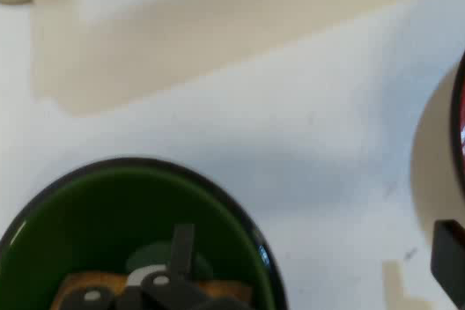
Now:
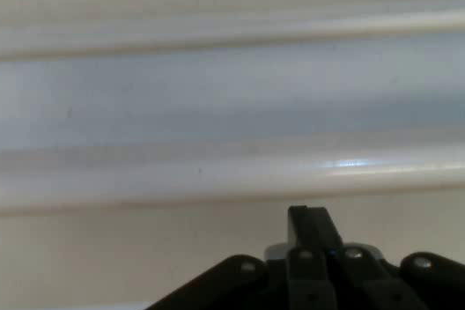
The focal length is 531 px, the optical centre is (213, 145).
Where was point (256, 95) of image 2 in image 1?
out of view
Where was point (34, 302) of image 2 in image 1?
[169, 84]
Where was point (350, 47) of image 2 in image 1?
out of view
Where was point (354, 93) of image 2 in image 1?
out of view
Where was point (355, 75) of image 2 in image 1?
out of view
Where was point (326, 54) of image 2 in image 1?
out of view
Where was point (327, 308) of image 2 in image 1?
on the gripper
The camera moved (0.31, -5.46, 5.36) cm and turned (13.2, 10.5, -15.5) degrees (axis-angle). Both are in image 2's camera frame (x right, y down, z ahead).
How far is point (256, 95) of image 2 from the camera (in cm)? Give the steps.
In image 1: out of view, so can't triangulate
Depth ≈ 30.7 cm
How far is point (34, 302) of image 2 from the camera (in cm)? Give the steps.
In image 1: (169, 84)
Lens distortion: small
Without the rotation = (169, 84) rotated by (-13.2, -10.5, 15.5) degrees = (71, 182)
Disparity in y = 182 − 302 = -120 px
Pixels from centre = 182 − 145 = 37 px
Depth = (focal length × move down − pixels from centre × move ahead) ÷ disparity = (531 × (-5.46) − 37 × 5.36) ÷ (-120) = (-2899.26 − 198.32) ÷ (-120) = -3097.58 ÷ (-120) = 25.8 cm
